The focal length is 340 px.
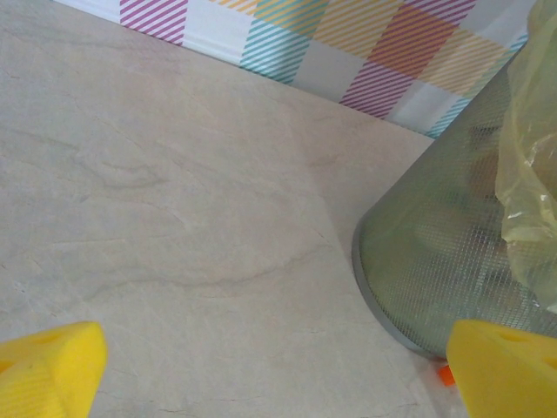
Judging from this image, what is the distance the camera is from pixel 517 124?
0.202 metres

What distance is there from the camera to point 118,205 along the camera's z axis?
34.6cm

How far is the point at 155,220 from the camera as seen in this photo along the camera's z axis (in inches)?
13.81

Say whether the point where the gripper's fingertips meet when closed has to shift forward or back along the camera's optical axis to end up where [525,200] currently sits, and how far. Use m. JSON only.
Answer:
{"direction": "forward", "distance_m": 0.106}

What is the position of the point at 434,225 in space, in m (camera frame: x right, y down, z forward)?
(0.137, 0.013, 0.288)

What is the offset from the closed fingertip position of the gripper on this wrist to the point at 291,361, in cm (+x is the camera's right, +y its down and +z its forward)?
(1.7, 11.0, 23.2)

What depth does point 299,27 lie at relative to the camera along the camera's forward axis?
0.470 m

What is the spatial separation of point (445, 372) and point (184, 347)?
0.271 m

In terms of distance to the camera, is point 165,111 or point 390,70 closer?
point 165,111

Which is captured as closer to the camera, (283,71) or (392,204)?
(392,204)

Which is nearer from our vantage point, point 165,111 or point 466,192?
point 466,192

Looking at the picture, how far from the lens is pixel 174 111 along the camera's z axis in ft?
1.421

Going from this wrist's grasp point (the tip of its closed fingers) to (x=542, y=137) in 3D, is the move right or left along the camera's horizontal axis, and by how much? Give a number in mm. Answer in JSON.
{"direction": "right", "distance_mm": 149}

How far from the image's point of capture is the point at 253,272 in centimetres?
35.8

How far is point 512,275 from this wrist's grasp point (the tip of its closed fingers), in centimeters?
21.9

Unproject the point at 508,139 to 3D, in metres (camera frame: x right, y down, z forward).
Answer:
(0.144, -0.043, 0.207)

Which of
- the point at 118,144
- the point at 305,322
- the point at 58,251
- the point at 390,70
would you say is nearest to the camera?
the point at 58,251

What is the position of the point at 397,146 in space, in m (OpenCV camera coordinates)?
(0.200, -0.102, 0.551)

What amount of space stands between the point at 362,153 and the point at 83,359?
48.2cm

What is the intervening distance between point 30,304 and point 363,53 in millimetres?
499

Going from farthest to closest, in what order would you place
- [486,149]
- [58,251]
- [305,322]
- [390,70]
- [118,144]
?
[390,70] > [118,144] > [305,322] > [58,251] > [486,149]

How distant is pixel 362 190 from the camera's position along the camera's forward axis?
1.552 ft

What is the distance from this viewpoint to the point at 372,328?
1.216ft

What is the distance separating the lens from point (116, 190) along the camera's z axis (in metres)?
0.353

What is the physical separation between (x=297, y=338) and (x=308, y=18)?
0.405 metres

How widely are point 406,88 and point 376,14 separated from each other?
0.439 ft

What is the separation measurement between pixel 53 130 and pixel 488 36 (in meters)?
0.560
